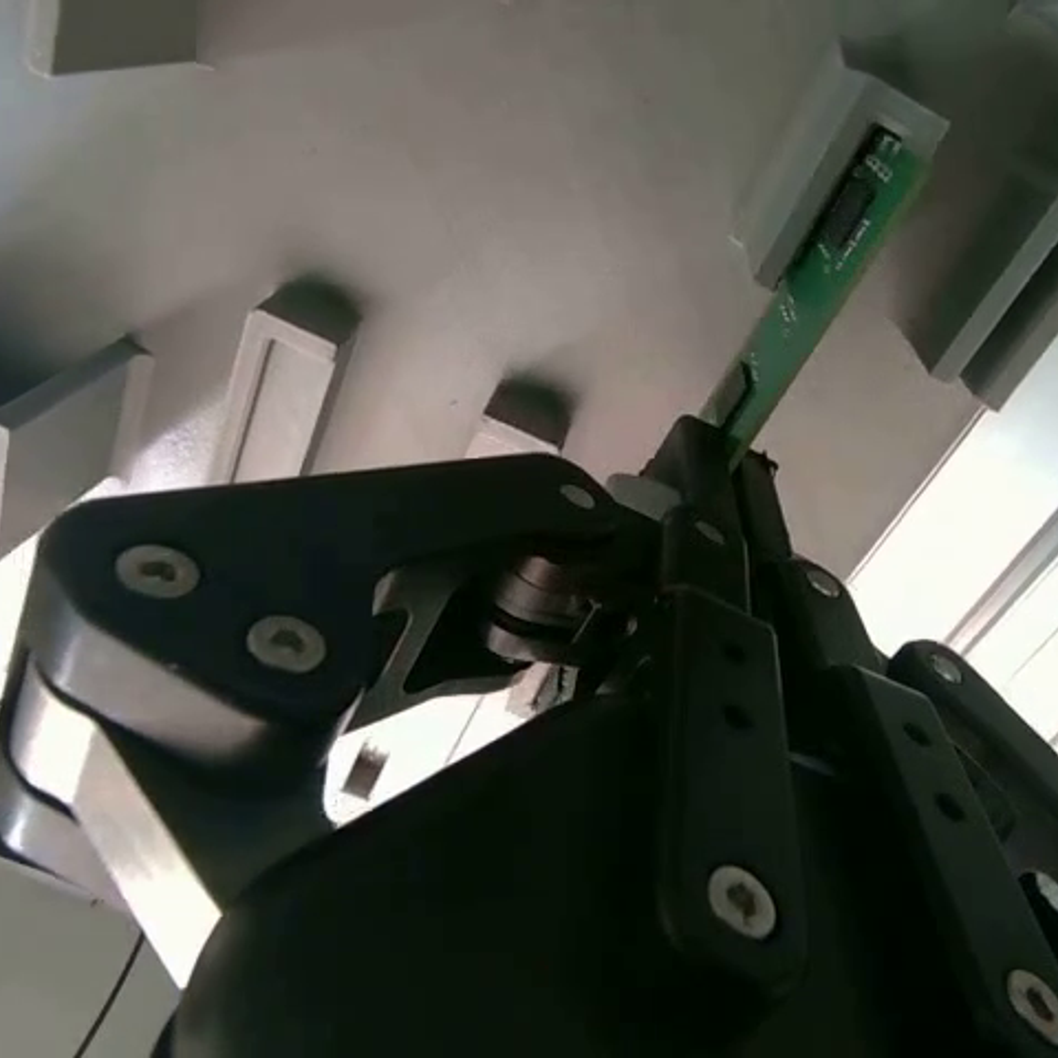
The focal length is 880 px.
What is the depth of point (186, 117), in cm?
15.6
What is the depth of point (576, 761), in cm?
8.0
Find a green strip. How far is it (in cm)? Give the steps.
Location: (814, 292)
Endpoints: (728, 432), (905, 145)
Size in the image = sqrt((905 - 728)**2 + (432 - 145)**2) = 337 px
Actual size ~ 5.6 cm
Depth = focal length * actual size / size in the image = 880 * 5.6 / 337 = 14.6 cm
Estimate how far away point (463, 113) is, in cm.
15.4
